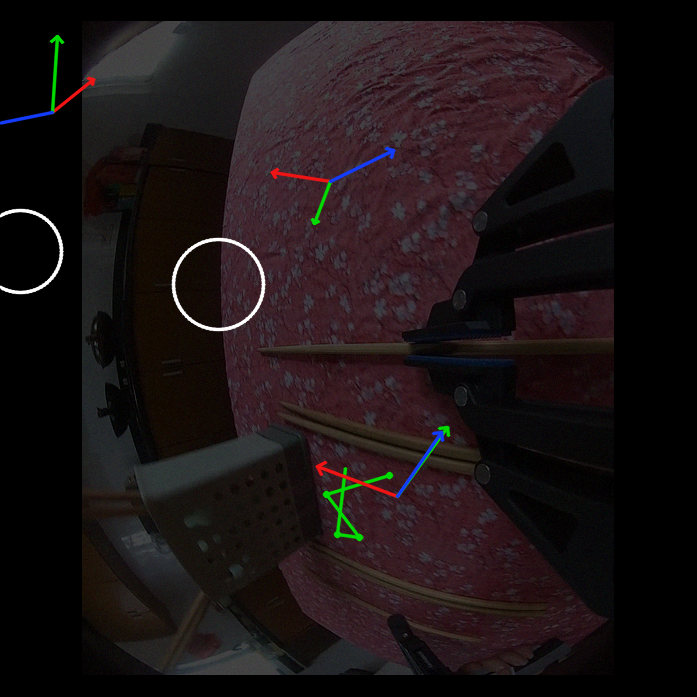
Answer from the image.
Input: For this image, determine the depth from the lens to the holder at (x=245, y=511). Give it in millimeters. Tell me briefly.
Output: 153 millimetres from the camera.
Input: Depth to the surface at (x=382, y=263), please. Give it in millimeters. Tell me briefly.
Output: Depth: 140 millimetres.
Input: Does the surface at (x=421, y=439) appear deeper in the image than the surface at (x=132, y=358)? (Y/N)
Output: N
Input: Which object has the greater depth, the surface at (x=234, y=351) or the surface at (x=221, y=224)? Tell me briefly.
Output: That would be the surface at (x=221, y=224).
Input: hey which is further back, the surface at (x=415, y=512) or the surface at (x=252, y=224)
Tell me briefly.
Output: Farther: the surface at (x=252, y=224)
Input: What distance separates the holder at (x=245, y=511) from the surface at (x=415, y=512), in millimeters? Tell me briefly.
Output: Just about 126 millimetres.
